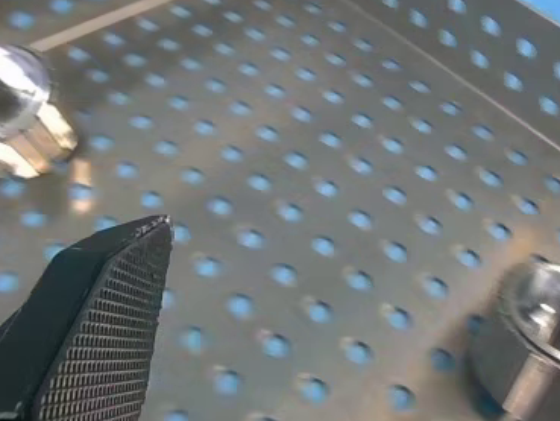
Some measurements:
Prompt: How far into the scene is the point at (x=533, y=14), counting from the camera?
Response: Close to 0.189 m.

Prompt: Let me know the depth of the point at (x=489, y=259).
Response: Depth: 0.179 m.

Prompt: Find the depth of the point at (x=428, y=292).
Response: 0.173 m, roughly.

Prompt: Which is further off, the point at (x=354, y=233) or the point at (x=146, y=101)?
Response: The more distant is the point at (x=146, y=101).

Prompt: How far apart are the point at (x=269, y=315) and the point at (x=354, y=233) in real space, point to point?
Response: 0.037 m or so.

